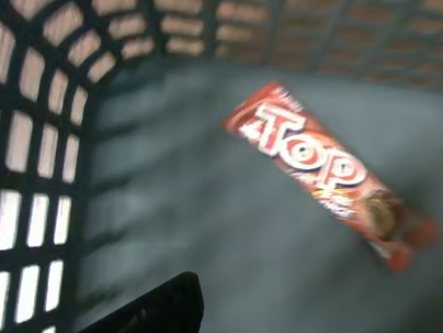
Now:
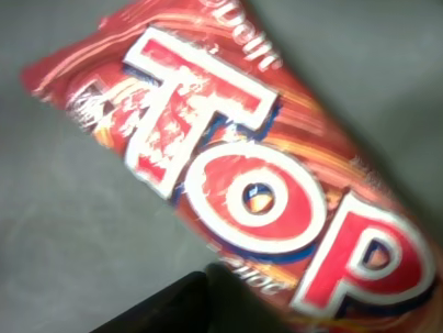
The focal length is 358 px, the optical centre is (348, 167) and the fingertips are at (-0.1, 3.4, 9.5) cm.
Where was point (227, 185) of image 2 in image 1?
[293, 148]
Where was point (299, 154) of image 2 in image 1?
[314, 137]
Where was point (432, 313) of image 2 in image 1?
[367, 186]
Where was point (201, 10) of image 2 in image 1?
[276, 96]
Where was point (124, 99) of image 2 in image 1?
[257, 127]
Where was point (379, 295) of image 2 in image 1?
[348, 181]
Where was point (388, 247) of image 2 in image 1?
[349, 165]
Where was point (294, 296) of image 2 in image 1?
[318, 183]
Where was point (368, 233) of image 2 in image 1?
[341, 161]
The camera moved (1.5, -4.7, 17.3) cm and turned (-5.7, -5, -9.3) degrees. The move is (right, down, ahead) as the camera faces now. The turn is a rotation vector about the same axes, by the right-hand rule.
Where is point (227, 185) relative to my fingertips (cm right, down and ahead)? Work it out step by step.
Same point in image 1: (293, 148)
Lens distortion: small
Corrected for the turn = (293, 148) rotated by (5.7, 5, 9.3) degrees = (331, 106)
Shift in x = 331 - 227 = 104 px
Pixels from centre = 331 - 348 = -17 px
Depth = (focal length * move right - pixels from centre * move ahead) / shift = (358 * 1.5 - (-17) * 17.3) / 104 = (537 - (-294.1)) / 104 = 831.1 / 104 = 8.0 cm
Right of the camera = (x - centre x) * depth / focal length = (227 - 348) * 8.0 / 358 = -2.7 cm
Down from the camera = (y - centre y) * depth / focal length = (185 - 167) * 8.0 / 358 = 0.4 cm
Offset = (right, down, depth) - fingertips = (-2.7, 0.4, 8.0) - (-0.1, 3.4, 9.5) = (-2.6, -3.0, -1.5) cm
Would closing now pinch that exact spot? no
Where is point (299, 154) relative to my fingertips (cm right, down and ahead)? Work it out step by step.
Same point in image 1: (314, 137)
Lens distortion: small
Corrected for the turn = (314, 137) rotated by (5.7, 5, 9.3) degrees = (353, 98)
Shift in y = 98 - 154 = -56 px
Pixels from centre = 98 - 167 = -69 px
Depth = (focal length * move down - pixels from centre * move ahead) / shift = (358 * (-4.7) - (-69) * 17.3) / (-56) = (-1682.6 - (-1193.7)) / (-56) = -488.9 / (-56) = 8.7 cm
Right of the camera = (x - centre x) * depth / focal length = (299 - 348) * 8.7 / 358 = -1.2 cm
Down from the camera = (y - centre y) * depth / focal length = (154 - 167) * 8.7 / 358 = -0.3 cm
Offset = (right, down, depth) - fingertips = (-1.2, -0.3, 8.7) - (-0.1, 3.4, 9.5) = (-1.1, -3.7, -0.8) cm
Would closing now pinch that exact spot? no
